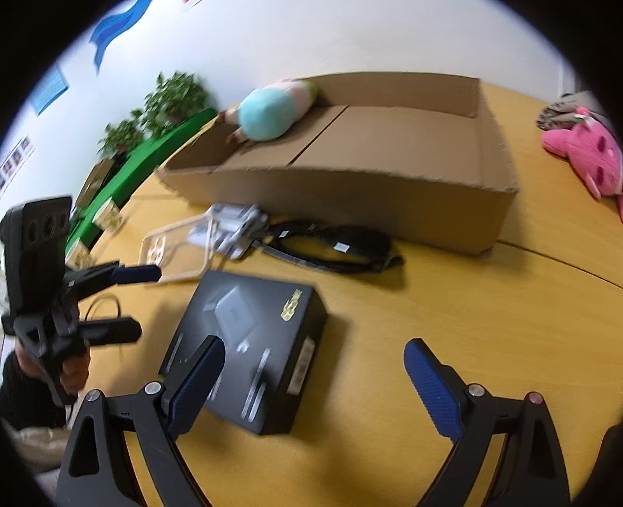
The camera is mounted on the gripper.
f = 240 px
Which of the spot at pixel x=298, y=329 or the spot at pixel x=181, y=314 is the shorter distance from the camera?
Looks like the spot at pixel x=298, y=329.

Which of the spot at pixel x=415, y=407 or the spot at pixel x=220, y=205 is the shorter distance from the camera?
Looks like the spot at pixel x=415, y=407.

Which of the spot at pixel x=441, y=146 or the spot at pixel x=239, y=433 is the shorter distance from the camera?
Looks like the spot at pixel x=239, y=433.

